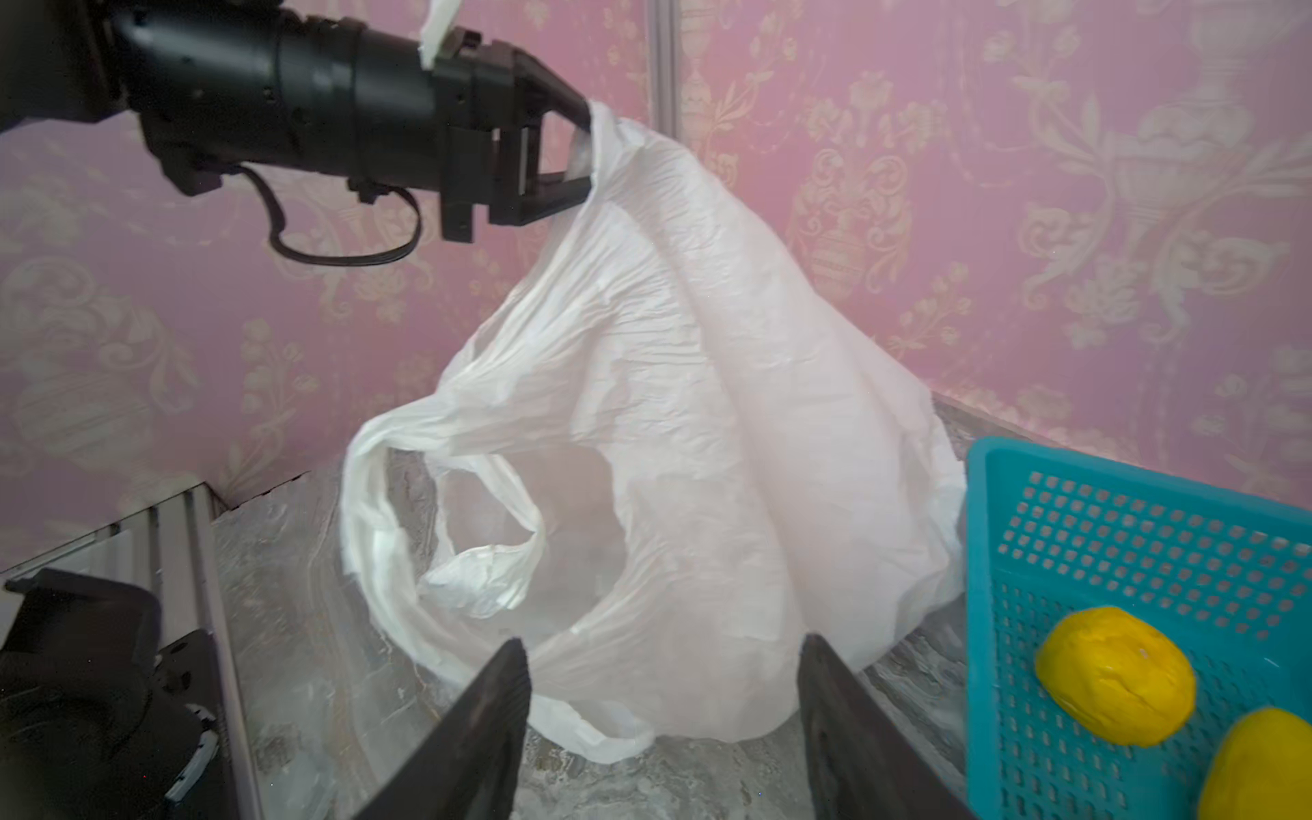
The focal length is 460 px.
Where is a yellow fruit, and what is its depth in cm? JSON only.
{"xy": [1114, 670], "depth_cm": 29.1}
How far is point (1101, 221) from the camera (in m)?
0.451
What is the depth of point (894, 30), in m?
0.511
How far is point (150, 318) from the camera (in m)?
0.439
